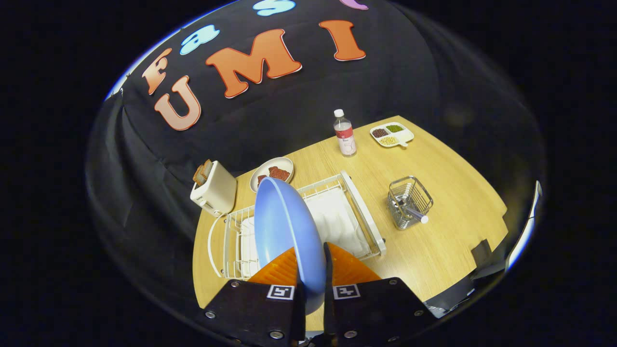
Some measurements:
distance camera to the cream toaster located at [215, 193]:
47.5 centimetres
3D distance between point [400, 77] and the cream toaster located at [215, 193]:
100.7 centimetres
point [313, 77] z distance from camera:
52.7 centimetres
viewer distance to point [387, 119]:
66.5 centimetres
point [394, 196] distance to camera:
30.4 centimetres
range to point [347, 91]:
59.3 centimetres
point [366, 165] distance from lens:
49.9 centimetres
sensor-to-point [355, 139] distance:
62.2 centimetres
